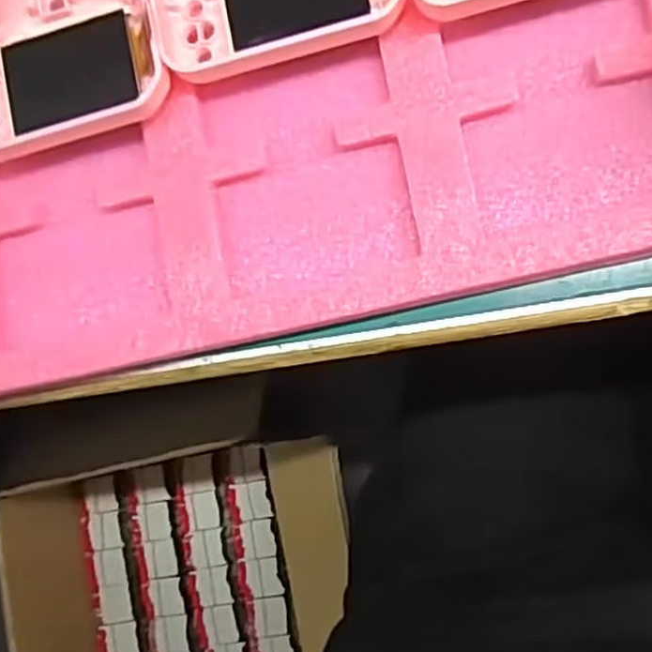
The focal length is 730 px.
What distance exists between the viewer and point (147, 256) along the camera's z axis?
0.858ft

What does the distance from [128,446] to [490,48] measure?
699 millimetres

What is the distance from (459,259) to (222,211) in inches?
3.27

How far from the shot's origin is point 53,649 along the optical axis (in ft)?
2.919

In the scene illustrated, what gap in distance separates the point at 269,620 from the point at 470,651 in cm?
65.3

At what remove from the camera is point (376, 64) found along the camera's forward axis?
251 millimetres

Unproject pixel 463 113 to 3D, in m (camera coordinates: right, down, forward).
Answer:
(0.045, -0.069, 0.239)

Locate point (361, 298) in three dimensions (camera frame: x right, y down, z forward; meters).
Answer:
(0.012, -0.009, 0.239)

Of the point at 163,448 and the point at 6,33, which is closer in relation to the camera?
the point at 6,33

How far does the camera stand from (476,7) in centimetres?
23.9

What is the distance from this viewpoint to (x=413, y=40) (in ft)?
0.803

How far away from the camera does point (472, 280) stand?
0.232 meters

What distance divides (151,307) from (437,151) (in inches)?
4.36

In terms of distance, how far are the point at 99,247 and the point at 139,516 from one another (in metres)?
0.813

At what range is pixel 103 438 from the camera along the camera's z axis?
0.841 m

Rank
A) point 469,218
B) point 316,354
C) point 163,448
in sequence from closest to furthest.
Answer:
1. point 469,218
2. point 316,354
3. point 163,448

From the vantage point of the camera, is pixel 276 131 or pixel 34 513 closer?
pixel 276 131

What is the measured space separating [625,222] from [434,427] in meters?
0.270

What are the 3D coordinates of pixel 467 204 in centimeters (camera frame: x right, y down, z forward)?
(4.6, -3.9, 23.4)

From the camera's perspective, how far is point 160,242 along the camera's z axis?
257 millimetres

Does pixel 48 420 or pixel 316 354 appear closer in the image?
pixel 316 354

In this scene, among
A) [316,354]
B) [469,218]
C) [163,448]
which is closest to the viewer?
[469,218]

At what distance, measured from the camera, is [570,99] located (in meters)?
0.240
